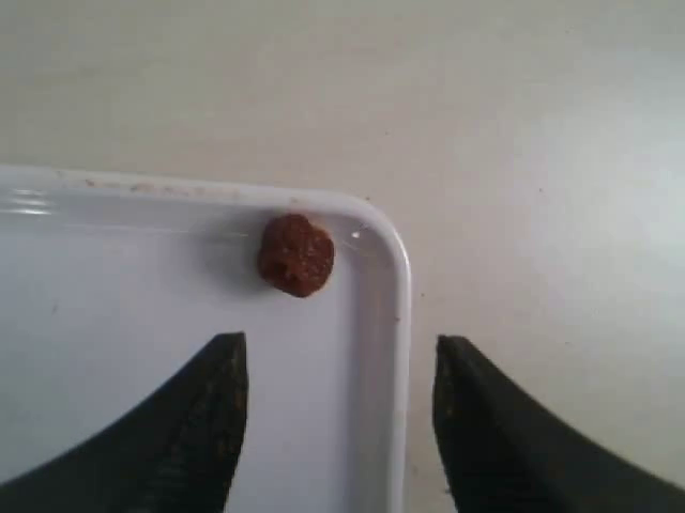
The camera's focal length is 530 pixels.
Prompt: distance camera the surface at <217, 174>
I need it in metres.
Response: 0.174 m.

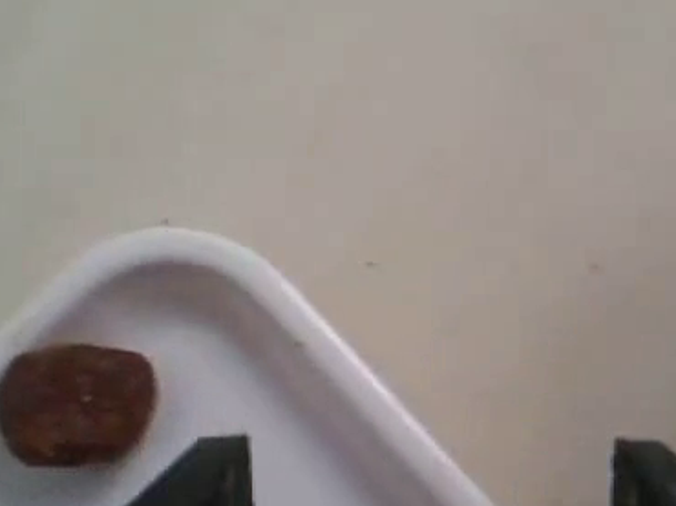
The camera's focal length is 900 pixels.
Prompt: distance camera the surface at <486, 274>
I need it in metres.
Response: 0.168 m.

